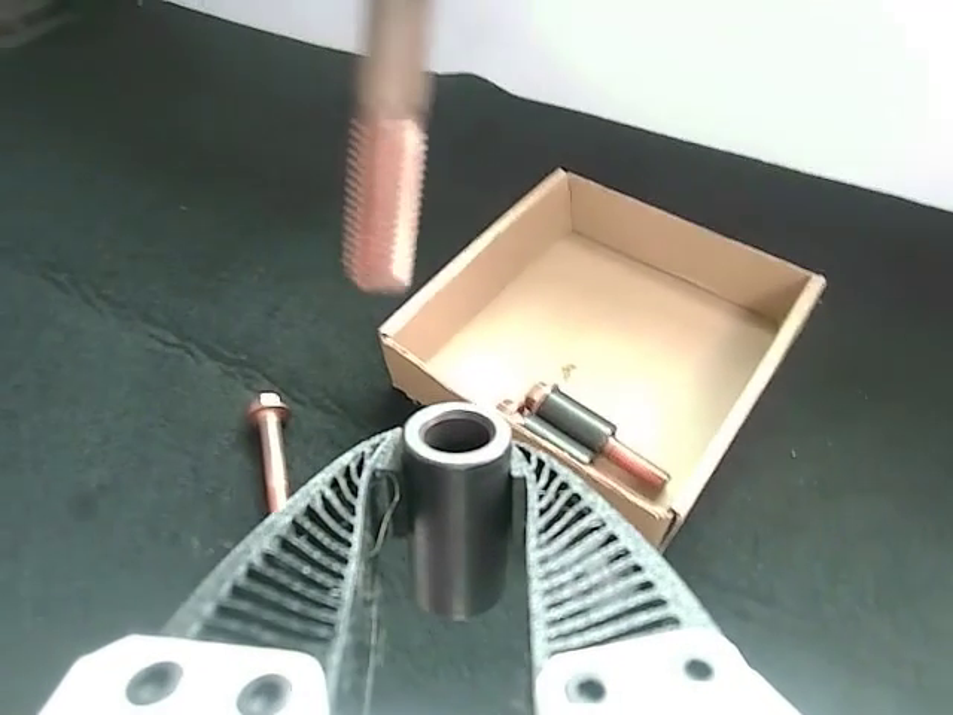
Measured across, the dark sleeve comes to 1.8 centimetres.
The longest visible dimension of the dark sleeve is 4.2 centimetres.
